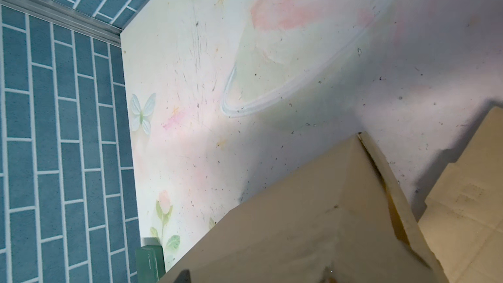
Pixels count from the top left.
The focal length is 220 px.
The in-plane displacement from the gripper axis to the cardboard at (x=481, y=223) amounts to 203 mm to the right and 40 mm down.
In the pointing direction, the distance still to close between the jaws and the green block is 250 mm.
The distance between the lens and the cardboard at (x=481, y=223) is 179 mm.
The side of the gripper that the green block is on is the left.
